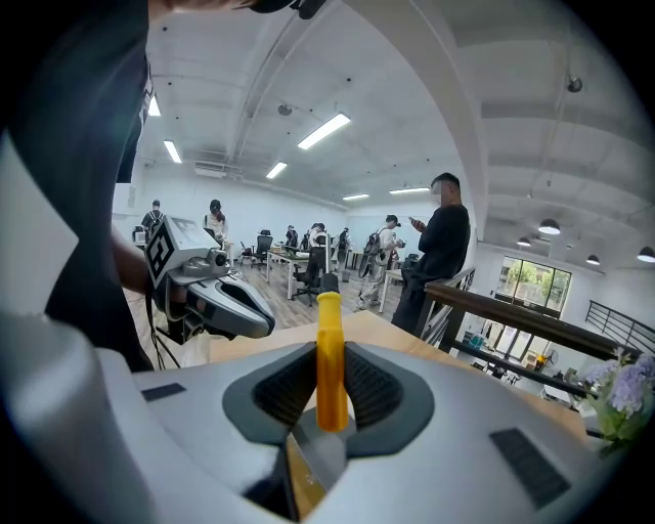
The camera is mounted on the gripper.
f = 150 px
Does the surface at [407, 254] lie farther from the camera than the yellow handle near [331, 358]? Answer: Yes
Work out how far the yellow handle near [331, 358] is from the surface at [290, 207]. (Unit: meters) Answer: 5.99 meters
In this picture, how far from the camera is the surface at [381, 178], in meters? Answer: 5.05 meters
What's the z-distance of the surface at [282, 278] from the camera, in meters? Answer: 3.90 meters
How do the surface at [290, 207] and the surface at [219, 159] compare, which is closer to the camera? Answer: The surface at [219, 159]
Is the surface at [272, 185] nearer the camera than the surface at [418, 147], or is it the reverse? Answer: The surface at [418, 147]
